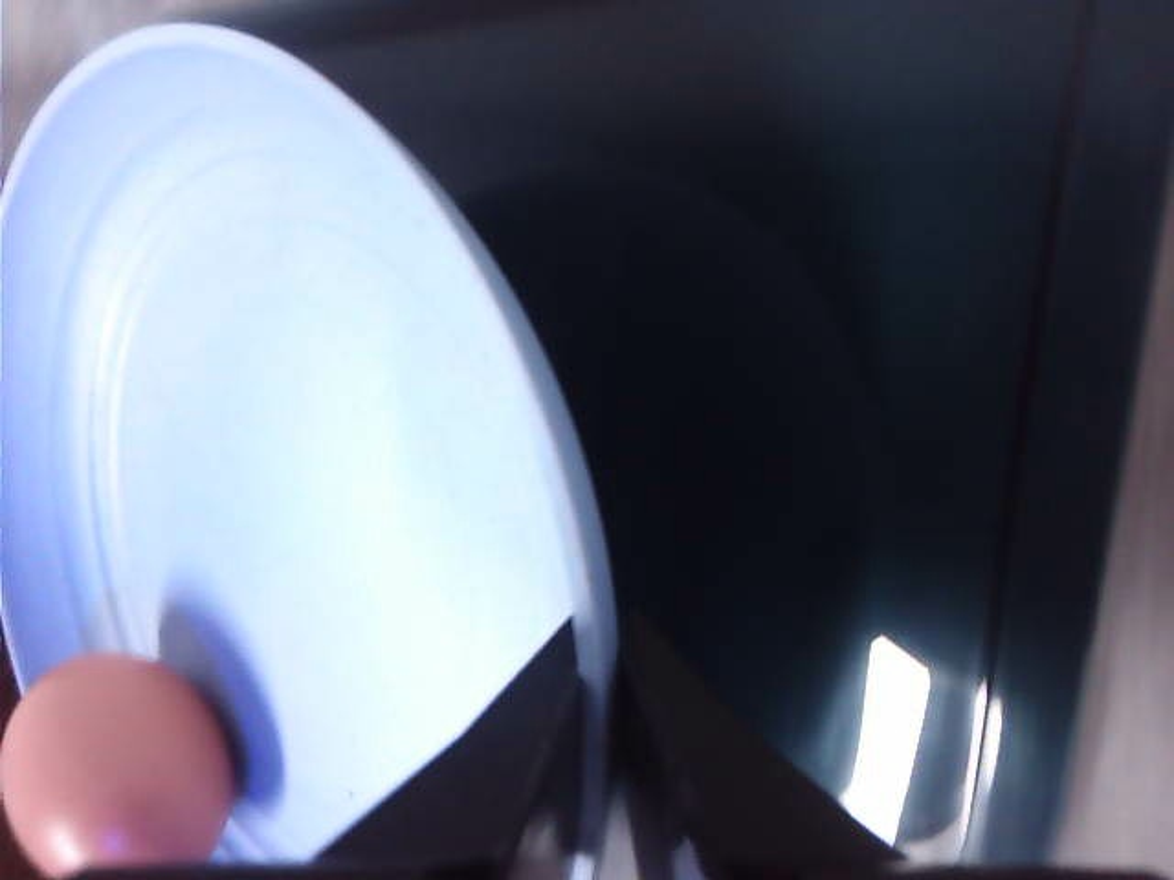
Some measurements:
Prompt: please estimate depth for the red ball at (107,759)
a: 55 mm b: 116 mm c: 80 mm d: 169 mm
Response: d: 169 mm

